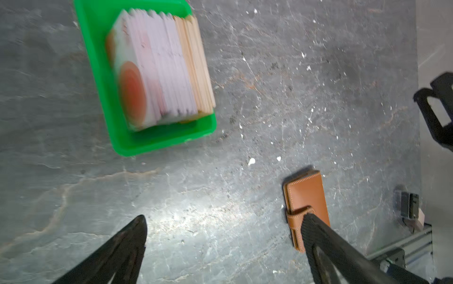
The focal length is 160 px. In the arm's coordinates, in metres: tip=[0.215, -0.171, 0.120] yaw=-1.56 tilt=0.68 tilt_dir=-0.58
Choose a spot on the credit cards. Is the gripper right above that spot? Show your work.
Credit cards: at (159, 73)
Going straight down, the gripper lands at: (187, 186)
Offset right in the picture ≈ -0.036 m
Offset up in the picture ≈ 0.105 m
Picture right, in the arm's axes = (cos(yaw), sin(yaw)) = (cos(-1.56), sin(-1.56)) = (0.011, -1.000)
Picture up, in the arm's axes = (-sin(yaw), cos(yaw)) = (1.000, 0.011)
Move = offset right * picture right + offset up * picture up = -0.036 * (0.011, -1.000) + 0.105 * (1.000, 0.011) = (0.105, 0.037) m
Goal = tip + move = (0.215, -0.171) + (0.105, 0.037) = (0.320, -0.134) m
Distance to move = sqrt(0.105^2 + 0.037^2) = 0.111 m
Lined up (within 0.02 m)? 0.111 >= 0.02, so no
